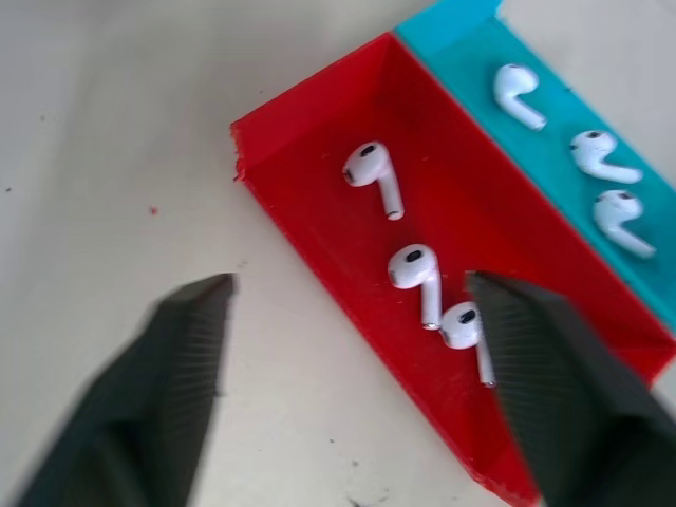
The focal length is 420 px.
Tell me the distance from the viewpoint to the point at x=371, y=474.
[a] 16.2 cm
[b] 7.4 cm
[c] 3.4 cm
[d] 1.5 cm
a
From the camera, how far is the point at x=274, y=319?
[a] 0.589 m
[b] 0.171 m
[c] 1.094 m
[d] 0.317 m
b
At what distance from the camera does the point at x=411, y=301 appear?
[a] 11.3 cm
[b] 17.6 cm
b
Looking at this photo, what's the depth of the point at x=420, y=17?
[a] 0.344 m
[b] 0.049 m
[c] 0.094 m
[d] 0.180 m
d
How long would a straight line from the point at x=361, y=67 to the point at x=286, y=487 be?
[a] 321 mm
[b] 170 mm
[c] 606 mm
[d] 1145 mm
b
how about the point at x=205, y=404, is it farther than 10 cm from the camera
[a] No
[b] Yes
a
